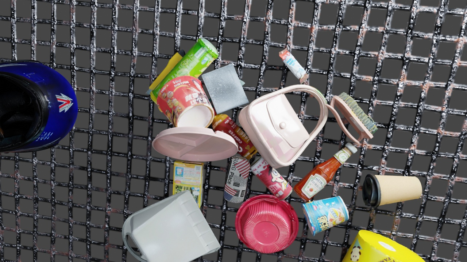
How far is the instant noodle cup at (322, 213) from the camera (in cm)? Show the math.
Opposite edges: (306, 220), (346, 206)
Physical size across the view ≈ 12.1 cm
Size in pixels = √((346 − 306)² + (220 − 206)²) = 42 px
Focal length ≈ 330 px
Depth = focal length × physical size / size in pixels = 330 × 12.1 / 42 = 95.1 cm
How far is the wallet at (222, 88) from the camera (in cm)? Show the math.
Opposite edges: (218, 68), (234, 108)
Physical size across the view ≈ 11.9 cm
Size in pixels = √((234 − 218)² + (108 − 68)²) = 43 px
Depth = focal length × physical size / size in pixels = 330 × 11.9 / 43 = 91.3 cm
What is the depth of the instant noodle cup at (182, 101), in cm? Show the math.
Opposite edges: (156, 103), (211, 104)
Physical size across the view ≈ 14.6 cm
Size in pixels = √((211 − 156)² + (104 − 103)²) = 55 px
Depth = focal length × physical size / size in pixels = 330 × 14.6 / 55 = 87.6 cm
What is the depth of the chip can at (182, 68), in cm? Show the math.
Opposite edges: (147, 92), (214, 47)
Physical size across the view ≈ 22.6 cm
Size in pixels = √((214 − 147)² + (92 − 47)²) = 81 px
Depth = focal length × physical size / size in pixels = 330 × 22.6 / 81 = 92.1 cm
